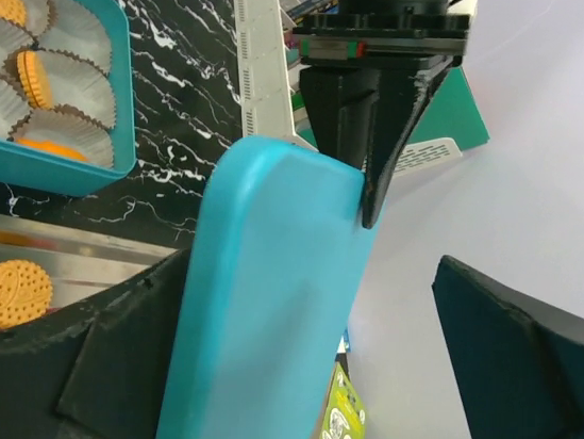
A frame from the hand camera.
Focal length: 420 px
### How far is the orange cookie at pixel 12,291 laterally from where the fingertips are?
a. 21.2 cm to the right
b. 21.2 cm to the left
b

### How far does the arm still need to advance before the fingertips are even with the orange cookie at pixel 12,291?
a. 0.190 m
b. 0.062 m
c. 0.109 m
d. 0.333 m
b

